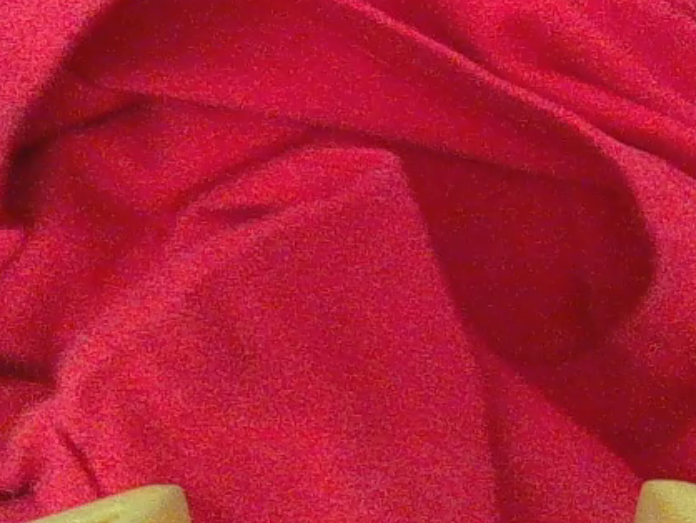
> please estimate depth for the point at [470, 234]
Give it in millimetres.
146 millimetres
> Camera-to-point at [472, 503] range? Give it in millimetres.
129 millimetres
> Compute the depth of the point at [245, 462] in camera coordinates. Give it in millimetres.
129 millimetres
> From the camera, how far is the point at [72, 512]? Give it in millimetres.
85 millimetres
